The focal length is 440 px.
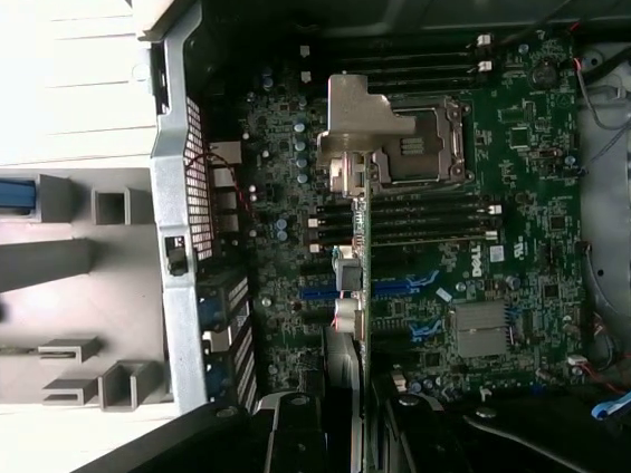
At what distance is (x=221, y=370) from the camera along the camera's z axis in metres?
0.265

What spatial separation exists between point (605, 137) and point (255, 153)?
30.3 centimetres

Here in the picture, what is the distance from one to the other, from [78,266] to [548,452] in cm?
37.1

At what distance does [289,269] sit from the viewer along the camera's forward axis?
1.216 feet

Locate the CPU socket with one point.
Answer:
(417, 142)

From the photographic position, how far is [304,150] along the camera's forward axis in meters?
0.363

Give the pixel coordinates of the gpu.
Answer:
(346, 288)

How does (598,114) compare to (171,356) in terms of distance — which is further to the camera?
(598,114)

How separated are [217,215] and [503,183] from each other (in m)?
0.238

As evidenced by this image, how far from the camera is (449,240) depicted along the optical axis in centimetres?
36.2

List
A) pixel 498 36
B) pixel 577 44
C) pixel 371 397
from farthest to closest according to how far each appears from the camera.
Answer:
pixel 577 44 > pixel 498 36 > pixel 371 397

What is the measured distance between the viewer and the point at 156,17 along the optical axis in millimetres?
217

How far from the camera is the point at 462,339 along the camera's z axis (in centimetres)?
37.0

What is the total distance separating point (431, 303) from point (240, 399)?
0.583 ft

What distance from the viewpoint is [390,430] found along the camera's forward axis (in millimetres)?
99

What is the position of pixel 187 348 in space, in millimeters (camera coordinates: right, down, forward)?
(-65, 57, 222)

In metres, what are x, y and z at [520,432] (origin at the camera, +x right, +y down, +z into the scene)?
(0.043, 0.041, 0.090)

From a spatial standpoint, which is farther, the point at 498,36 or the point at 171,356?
the point at 498,36

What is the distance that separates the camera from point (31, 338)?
38.4 centimetres

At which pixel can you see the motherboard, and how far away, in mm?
(512, 192), 369 mm
